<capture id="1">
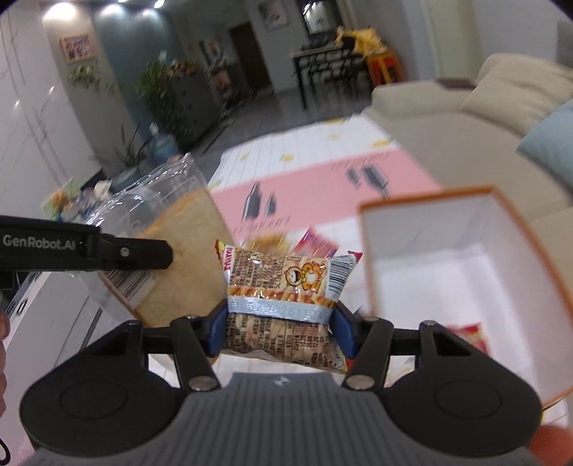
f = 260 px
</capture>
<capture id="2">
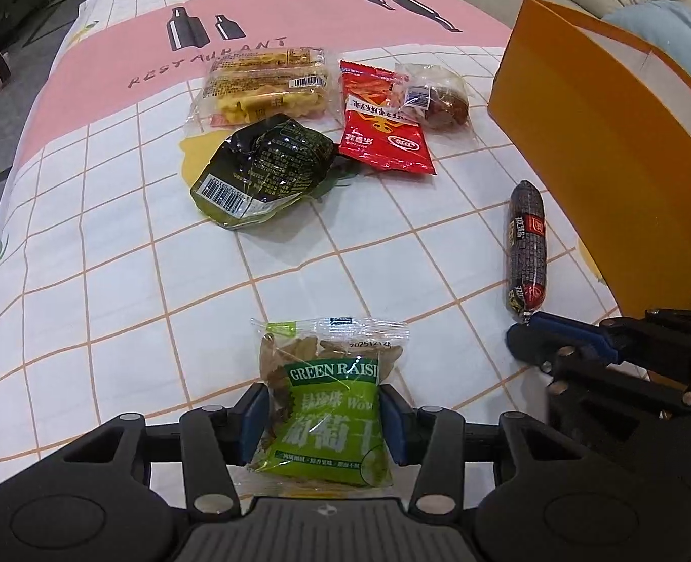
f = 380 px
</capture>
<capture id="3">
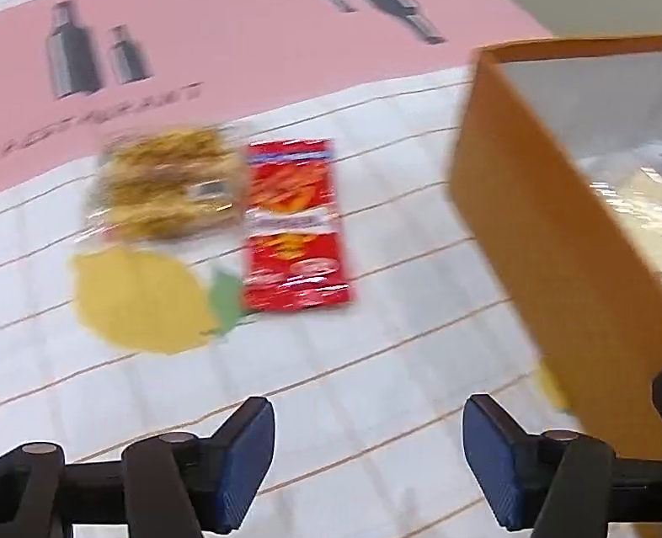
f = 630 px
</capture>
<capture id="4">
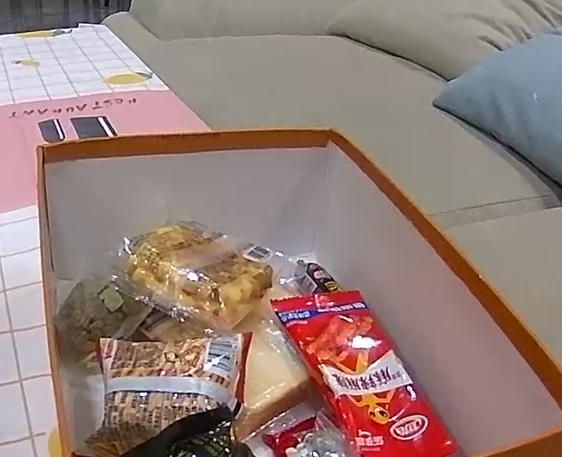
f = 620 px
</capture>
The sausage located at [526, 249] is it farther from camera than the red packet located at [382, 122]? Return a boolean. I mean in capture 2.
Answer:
false
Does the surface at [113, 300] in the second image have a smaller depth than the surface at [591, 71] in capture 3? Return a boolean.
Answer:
true
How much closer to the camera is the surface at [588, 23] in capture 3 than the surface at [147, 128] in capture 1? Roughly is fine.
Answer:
189 centimetres
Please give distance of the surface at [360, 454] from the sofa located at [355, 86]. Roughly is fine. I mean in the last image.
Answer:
68 centimetres
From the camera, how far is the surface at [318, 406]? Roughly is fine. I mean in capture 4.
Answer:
36 centimetres
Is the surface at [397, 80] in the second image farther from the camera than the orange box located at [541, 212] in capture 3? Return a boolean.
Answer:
false
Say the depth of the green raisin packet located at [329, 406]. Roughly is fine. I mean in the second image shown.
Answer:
13 centimetres
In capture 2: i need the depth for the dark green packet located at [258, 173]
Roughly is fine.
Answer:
20 centimetres
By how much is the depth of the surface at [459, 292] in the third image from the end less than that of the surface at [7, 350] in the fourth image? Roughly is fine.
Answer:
19 centimetres
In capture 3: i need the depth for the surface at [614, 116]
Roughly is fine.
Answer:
41 centimetres
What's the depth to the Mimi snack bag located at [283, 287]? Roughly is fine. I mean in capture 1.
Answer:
12 centimetres
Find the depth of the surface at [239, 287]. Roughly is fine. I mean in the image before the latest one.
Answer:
36 centimetres
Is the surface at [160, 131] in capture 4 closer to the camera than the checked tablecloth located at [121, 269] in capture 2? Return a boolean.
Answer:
false
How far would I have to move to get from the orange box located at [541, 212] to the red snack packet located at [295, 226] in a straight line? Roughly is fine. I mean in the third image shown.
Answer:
15 centimetres
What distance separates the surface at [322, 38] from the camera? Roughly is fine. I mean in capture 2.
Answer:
34 centimetres
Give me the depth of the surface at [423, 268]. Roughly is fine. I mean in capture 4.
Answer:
36 centimetres
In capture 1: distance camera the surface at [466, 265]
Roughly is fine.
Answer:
34 centimetres
